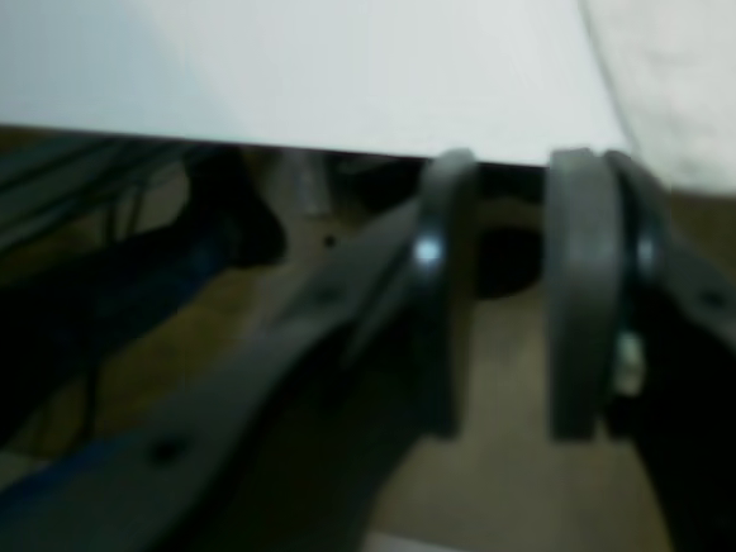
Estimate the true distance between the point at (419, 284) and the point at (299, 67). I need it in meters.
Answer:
0.089 meters.
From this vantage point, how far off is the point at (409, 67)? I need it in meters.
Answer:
0.151 meters.
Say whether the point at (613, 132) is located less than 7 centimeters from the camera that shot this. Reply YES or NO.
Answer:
NO.
